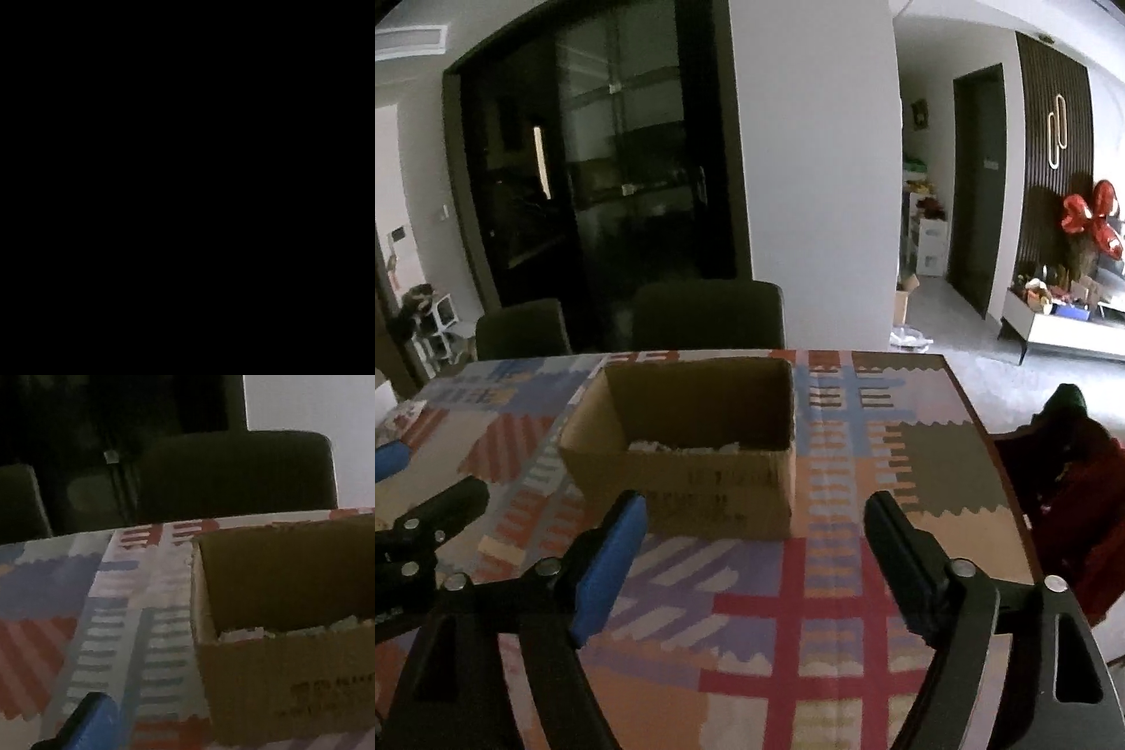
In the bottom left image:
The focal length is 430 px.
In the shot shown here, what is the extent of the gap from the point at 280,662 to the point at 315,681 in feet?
0.127

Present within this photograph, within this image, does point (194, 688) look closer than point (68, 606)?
Yes

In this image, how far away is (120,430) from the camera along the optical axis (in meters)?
1.553

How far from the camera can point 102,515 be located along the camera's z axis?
1780 mm

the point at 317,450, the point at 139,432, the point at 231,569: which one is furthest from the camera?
the point at 139,432

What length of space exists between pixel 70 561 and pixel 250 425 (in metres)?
0.911

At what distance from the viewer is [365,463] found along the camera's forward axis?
56.22 inches

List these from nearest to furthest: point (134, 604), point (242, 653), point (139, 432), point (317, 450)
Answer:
point (242, 653) < point (134, 604) < point (317, 450) < point (139, 432)

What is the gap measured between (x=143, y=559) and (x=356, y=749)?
1.409 feet

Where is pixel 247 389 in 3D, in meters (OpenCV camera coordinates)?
(0.177, -0.566, 1.317)

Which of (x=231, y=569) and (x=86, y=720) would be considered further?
(x=231, y=569)

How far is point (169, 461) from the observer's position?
0.803 metres

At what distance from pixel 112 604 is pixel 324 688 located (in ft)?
1.153

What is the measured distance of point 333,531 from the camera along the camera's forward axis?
1.307 ft

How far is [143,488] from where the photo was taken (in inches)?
32.40

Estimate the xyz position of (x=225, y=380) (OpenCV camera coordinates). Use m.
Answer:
(0.105, -0.607, 1.348)

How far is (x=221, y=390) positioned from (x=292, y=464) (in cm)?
77.4

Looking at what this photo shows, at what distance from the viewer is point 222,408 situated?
142.7cm

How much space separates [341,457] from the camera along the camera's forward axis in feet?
4.677

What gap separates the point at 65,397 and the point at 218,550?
4.346ft

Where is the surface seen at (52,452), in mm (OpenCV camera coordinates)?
(-552, -434, 1625)

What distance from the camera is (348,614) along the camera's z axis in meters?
0.459

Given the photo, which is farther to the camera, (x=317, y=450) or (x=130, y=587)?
(x=317, y=450)
